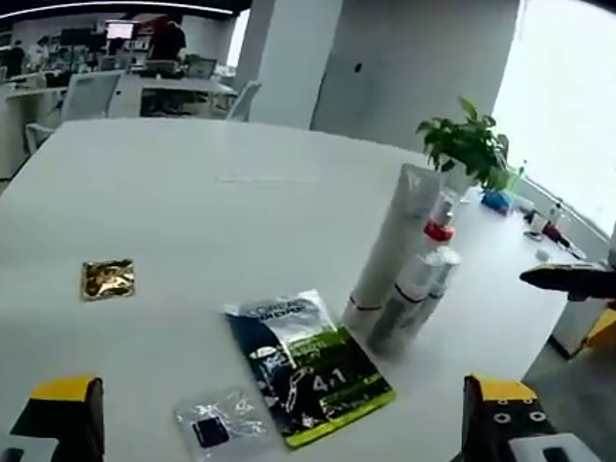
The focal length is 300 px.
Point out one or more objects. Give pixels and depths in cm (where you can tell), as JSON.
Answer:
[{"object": "small clear pouch", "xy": [218, 423]}, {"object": "potted plant", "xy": [470, 146], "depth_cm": 91.4}, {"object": "flat green-and-black packet", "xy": [309, 366], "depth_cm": 25.8}, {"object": "white table", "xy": [180, 217], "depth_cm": 42.3}, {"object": "gold sachet", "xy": [109, 279], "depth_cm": 27.7}]

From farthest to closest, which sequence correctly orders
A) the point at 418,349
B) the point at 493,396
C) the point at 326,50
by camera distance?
the point at 326,50
the point at 418,349
the point at 493,396

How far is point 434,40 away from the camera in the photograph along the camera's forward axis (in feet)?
8.058

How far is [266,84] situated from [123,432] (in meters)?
3.102

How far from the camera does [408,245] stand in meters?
0.275

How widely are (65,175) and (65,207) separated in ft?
0.500

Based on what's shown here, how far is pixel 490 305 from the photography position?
440mm

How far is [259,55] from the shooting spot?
102.16 inches

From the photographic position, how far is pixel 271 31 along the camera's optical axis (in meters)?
2.458

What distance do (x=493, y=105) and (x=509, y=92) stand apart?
0.669 feet

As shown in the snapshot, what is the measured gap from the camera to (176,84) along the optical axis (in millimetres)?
2242

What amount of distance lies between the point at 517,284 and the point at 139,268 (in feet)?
2.362

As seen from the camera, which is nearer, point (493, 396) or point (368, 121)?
point (493, 396)

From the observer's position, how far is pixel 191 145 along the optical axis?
28.99 inches

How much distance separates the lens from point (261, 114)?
9.620 ft

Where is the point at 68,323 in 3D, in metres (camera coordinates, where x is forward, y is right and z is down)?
(0.211, -0.232, 0.089)

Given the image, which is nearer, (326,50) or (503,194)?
(503,194)

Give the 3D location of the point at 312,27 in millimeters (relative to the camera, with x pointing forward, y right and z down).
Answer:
(2603, 87, -2122)
